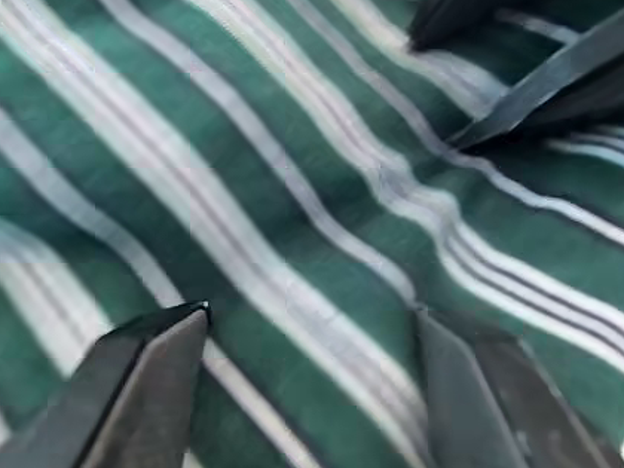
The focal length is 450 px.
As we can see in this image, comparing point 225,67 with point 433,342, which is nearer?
point 433,342

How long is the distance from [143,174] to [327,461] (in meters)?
0.071

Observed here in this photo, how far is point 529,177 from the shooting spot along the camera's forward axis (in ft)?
0.383

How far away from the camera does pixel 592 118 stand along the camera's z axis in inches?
4.43

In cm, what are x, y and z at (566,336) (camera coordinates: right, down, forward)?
(5.0, 2.0, 8.9)

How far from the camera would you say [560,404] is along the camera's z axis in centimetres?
6.1

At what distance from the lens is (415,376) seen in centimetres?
9.0

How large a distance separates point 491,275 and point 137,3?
0.111 meters

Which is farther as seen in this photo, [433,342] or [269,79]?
[269,79]

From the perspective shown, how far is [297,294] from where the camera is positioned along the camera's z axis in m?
0.101

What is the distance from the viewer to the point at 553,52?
13.0 cm

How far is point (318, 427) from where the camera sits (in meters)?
0.087

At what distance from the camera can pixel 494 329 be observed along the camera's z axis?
0.255ft

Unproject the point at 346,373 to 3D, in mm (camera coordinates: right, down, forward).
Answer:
(7, 29, 92)

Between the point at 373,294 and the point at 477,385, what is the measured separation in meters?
0.039

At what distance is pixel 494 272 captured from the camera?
0.347 ft

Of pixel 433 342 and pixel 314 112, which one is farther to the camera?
pixel 314 112

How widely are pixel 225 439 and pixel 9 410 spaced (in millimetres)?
39

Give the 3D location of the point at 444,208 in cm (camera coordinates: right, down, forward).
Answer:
(3.3, -0.6, 11.5)

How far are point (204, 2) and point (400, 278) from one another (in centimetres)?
8.9

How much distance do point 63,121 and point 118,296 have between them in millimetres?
41
